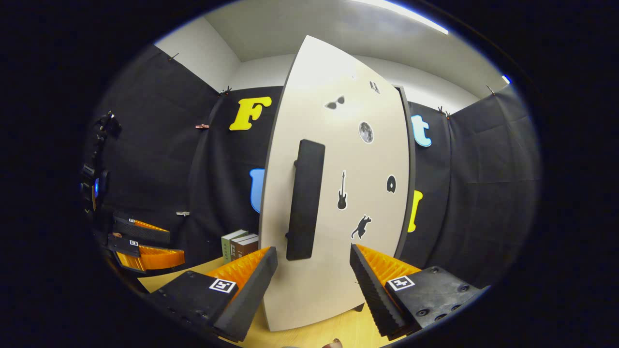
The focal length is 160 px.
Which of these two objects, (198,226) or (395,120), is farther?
(198,226)

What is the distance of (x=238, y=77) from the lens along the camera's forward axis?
110.5 cm

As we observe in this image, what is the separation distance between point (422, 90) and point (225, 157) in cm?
189.1

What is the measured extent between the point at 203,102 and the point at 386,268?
146.7 centimetres

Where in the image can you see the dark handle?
[304,201]

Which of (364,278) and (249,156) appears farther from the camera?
(249,156)

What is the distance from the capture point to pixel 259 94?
99.9 cm

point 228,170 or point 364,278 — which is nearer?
point 364,278

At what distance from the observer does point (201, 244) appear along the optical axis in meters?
0.89

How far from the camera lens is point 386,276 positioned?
0.08 meters

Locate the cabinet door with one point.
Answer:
(338, 193)

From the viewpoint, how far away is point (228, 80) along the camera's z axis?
1.08 m

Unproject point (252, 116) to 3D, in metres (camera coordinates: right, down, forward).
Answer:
(-0.413, -0.499, 0.977)

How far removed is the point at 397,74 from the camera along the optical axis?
1058 millimetres

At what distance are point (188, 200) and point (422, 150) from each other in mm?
1724

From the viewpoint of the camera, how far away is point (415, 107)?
2.877ft

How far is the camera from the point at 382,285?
69 millimetres

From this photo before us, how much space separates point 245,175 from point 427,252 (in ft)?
4.78

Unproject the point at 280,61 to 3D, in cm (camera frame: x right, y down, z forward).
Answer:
(-30.9, -137.8, 116.1)
